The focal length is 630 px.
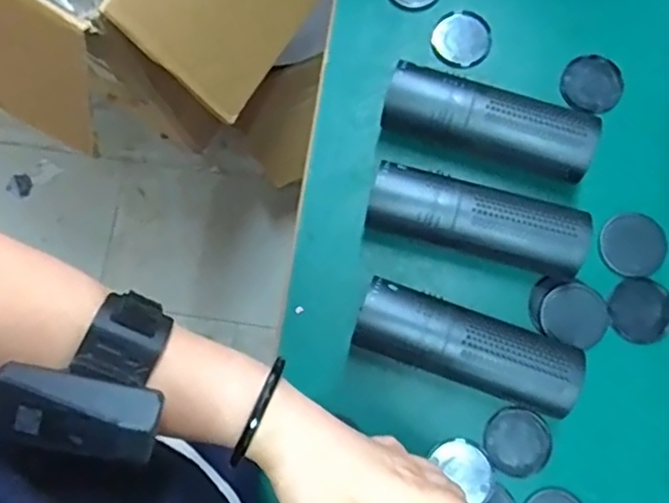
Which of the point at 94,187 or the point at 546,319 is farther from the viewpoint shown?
the point at 94,187

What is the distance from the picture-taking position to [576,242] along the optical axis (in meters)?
0.46

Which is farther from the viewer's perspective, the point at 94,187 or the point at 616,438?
the point at 94,187

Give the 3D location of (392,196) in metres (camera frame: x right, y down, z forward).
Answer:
(0.044, -0.042, 0.475)

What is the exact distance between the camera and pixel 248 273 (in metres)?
1.25

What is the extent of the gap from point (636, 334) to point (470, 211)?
17.1 cm

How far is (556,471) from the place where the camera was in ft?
1.57

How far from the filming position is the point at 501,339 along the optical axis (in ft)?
1.48

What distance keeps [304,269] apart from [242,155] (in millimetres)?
832

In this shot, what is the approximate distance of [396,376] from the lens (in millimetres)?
493

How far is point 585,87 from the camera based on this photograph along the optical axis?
1.763 feet

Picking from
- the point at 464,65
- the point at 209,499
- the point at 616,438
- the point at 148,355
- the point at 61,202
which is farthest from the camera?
the point at 61,202

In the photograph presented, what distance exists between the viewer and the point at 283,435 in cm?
31.9

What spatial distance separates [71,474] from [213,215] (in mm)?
1026

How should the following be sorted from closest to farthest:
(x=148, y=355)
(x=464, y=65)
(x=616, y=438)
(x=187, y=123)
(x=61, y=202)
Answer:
(x=148, y=355)
(x=616, y=438)
(x=464, y=65)
(x=187, y=123)
(x=61, y=202)

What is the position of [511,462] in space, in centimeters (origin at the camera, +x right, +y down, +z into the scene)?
(13.5, 16.1, 48.0)

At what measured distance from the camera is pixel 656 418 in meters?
0.48

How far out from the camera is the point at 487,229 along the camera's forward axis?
1.538ft

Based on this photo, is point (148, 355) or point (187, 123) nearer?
point (148, 355)

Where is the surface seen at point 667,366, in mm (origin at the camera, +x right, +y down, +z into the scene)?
(258, 89, 490)

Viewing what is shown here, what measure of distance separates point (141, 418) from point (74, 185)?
116.0cm

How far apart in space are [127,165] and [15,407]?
3.701 ft

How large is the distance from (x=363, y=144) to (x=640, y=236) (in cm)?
23.7
